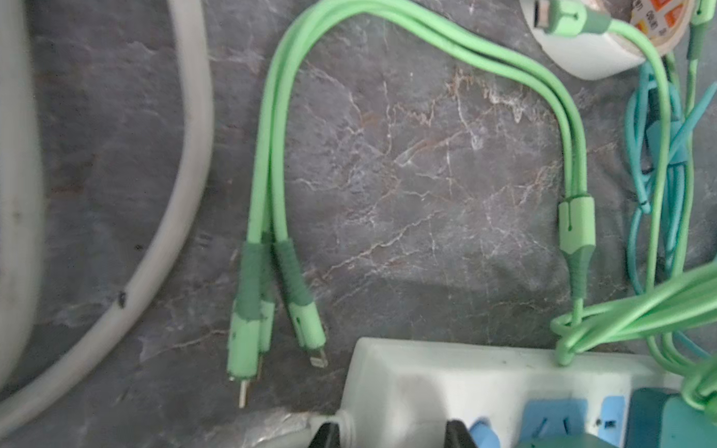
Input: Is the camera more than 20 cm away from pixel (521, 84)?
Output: no
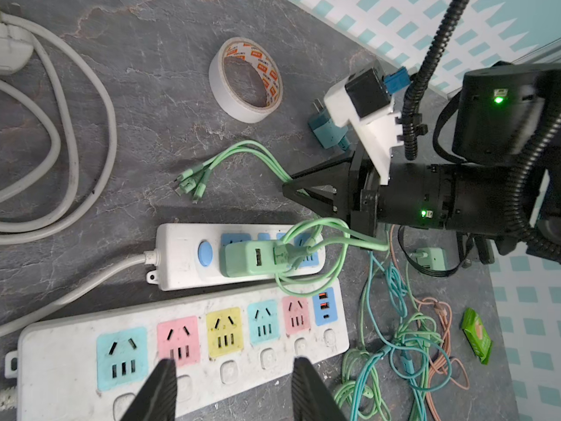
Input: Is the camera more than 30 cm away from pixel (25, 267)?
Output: no
